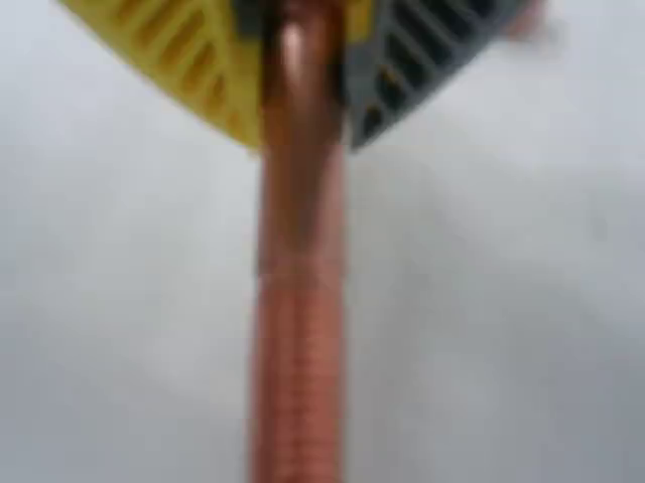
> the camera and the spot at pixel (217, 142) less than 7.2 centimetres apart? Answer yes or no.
No
